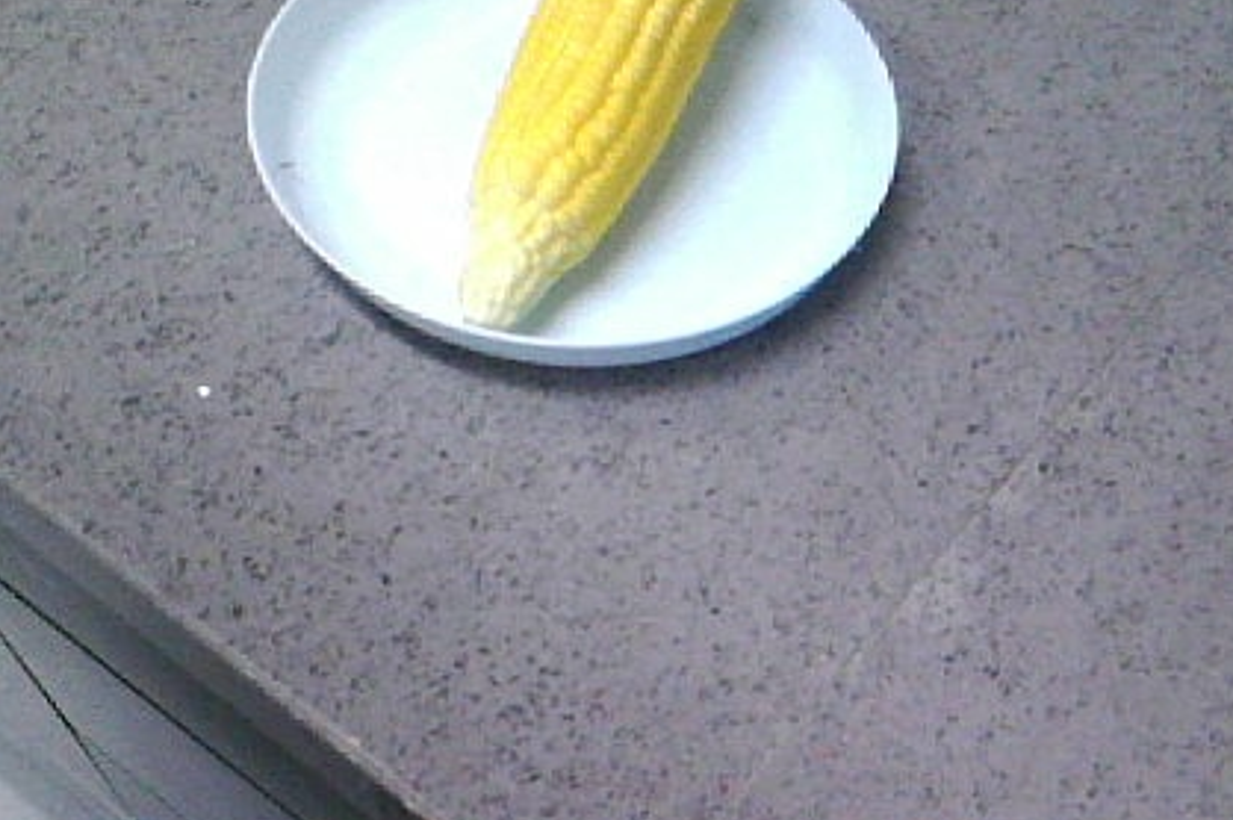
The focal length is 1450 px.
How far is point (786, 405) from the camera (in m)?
0.39
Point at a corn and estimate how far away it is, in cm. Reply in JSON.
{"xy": [629, 16], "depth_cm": 38.9}
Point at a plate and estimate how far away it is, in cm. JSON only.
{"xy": [381, 66], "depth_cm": 43.7}
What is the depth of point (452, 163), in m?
0.42
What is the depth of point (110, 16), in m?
0.44
